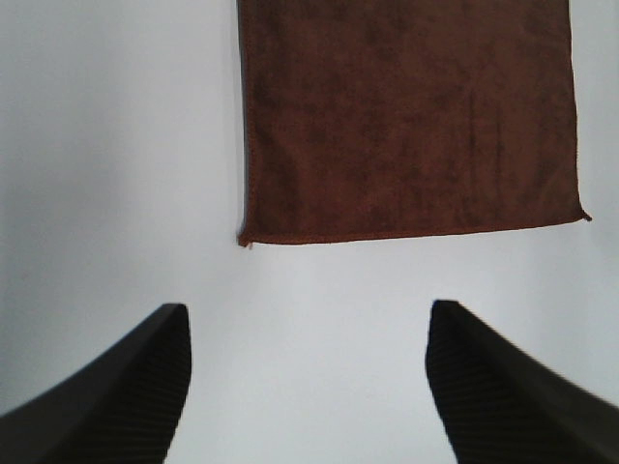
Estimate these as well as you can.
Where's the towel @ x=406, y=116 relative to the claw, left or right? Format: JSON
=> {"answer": "right"}
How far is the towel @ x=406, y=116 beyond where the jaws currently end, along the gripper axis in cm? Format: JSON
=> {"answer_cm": 22.1}
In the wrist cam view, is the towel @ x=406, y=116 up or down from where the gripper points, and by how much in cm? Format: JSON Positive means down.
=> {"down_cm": -1.8}
